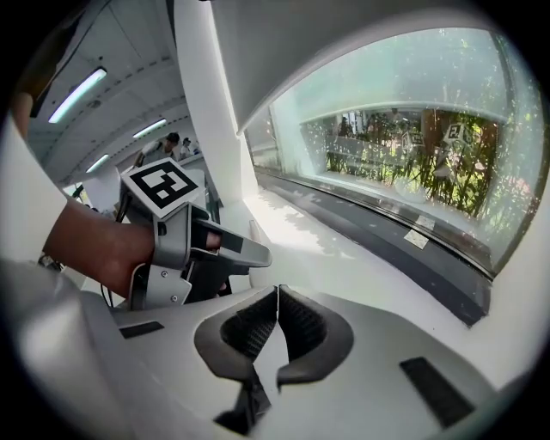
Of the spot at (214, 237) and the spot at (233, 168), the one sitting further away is the spot at (233, 168).
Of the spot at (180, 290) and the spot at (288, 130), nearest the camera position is the spot at (180, 290).
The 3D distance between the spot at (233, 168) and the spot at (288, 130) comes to 38.6 cm.
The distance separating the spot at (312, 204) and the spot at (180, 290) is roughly 36.0 cm.
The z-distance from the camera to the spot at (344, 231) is 29.0 cm.
